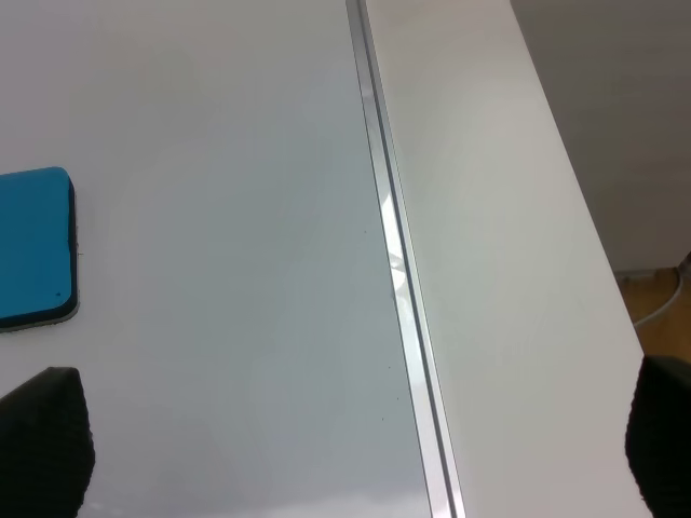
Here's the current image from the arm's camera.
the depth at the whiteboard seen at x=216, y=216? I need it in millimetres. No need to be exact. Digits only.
439

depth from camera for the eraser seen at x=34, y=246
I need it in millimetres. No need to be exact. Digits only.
409

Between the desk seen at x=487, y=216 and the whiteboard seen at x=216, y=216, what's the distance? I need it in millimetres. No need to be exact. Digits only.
184

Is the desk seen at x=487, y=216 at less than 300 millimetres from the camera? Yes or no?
No

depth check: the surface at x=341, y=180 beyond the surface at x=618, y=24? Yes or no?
No

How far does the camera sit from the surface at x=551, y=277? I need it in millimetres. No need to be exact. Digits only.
413

